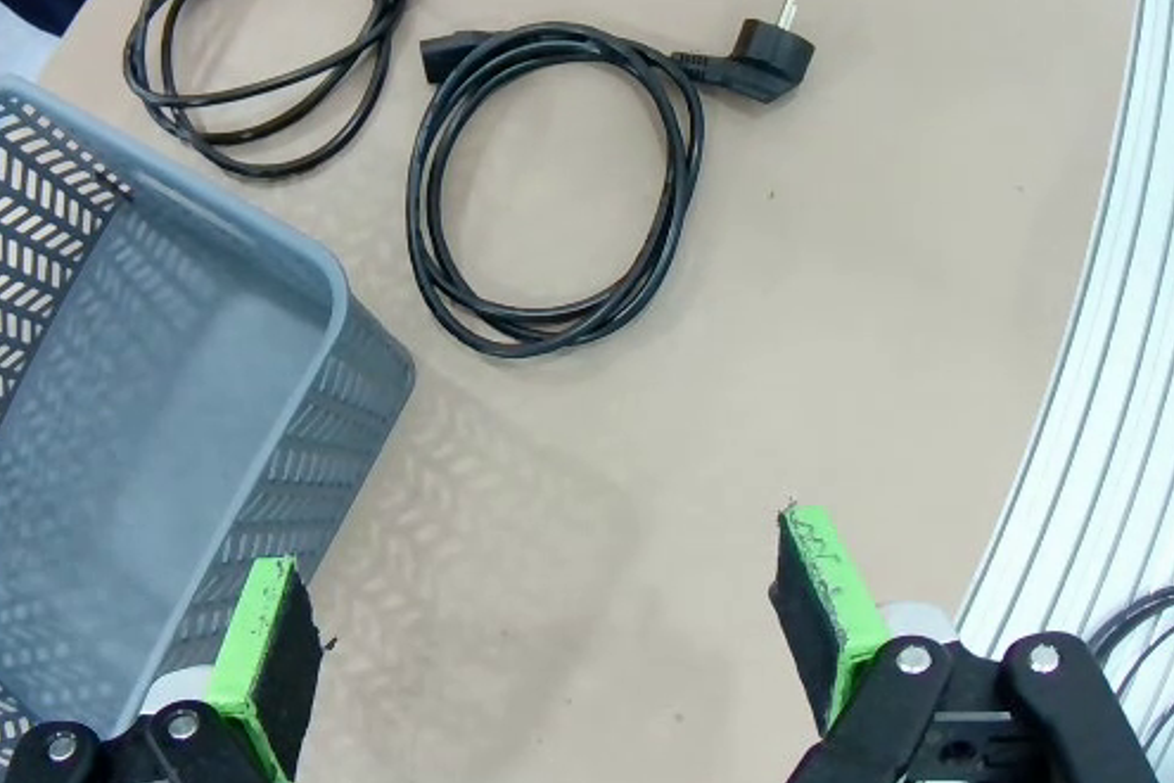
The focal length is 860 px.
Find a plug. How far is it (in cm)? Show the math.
Position in the image: (767, 62)
Opposite edges: (738, 34), (771, 100)
Apparent span = √((771 − 738)² + (100 − 34)²) = 74 px
True span ≈ 3.5 cm
Distance = focal length × true span ÷ apparent span = 860 × 3.5 ÷ 74 = 40.7 cm
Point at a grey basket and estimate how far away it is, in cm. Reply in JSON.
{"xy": [119, 390], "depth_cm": 41.3}
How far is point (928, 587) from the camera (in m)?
0.343
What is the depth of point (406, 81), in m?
0.438
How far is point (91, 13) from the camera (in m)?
0.484
